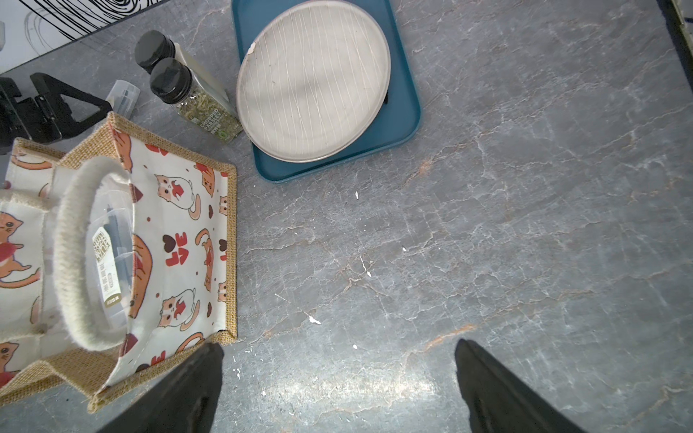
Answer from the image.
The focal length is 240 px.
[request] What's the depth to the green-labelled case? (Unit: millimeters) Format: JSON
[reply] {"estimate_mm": null}
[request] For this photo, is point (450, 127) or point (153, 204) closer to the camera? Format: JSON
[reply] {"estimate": "point (153, 204)"}
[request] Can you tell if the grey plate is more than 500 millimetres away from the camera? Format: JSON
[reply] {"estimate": false}
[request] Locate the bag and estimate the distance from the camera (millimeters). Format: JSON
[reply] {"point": [179, 232], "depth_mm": 235}
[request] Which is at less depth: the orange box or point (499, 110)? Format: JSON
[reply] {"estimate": null}
